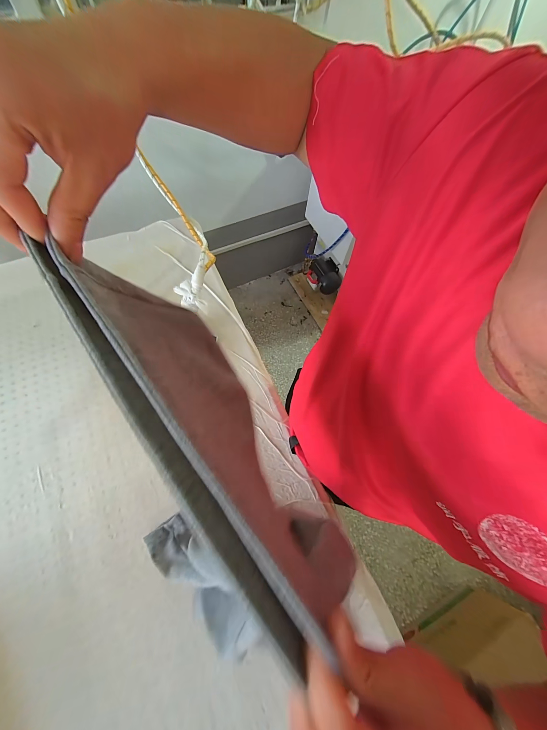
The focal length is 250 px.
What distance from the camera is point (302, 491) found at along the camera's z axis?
545 mm

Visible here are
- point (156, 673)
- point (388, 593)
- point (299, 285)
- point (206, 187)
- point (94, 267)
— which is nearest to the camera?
point (94, 267)

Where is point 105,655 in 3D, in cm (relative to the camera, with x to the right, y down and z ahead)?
(-29.1, 50.3, 43.8)

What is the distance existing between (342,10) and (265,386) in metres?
1.102

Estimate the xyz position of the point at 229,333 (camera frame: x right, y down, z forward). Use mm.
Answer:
(-120, -87, 697)

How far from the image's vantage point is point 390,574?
1240mm

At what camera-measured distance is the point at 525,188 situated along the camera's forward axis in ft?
0.532

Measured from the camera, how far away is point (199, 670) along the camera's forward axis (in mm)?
440

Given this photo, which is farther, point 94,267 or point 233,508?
point 94,267

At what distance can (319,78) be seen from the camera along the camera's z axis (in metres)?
0.242

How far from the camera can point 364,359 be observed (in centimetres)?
26.4

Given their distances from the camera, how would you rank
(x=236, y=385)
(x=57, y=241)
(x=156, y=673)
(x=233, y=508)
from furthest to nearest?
(x=156, y=673), (x=236, y=385), (x=57, y=241), (x=233, y=508)

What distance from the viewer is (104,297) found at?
0.185 meters

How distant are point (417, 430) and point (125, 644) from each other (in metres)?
0.617

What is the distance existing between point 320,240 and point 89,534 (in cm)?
151.9

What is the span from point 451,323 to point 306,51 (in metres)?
0.297

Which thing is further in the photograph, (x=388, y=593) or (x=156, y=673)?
(x=388, y=593)

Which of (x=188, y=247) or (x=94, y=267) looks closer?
(x=94, y=267)

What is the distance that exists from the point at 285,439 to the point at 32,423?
588 mm

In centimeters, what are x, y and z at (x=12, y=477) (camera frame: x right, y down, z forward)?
(-56.2, 24.1, 54.3)

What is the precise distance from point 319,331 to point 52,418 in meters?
1.355

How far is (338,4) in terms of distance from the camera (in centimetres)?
70.6

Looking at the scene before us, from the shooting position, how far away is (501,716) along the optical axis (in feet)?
0.498
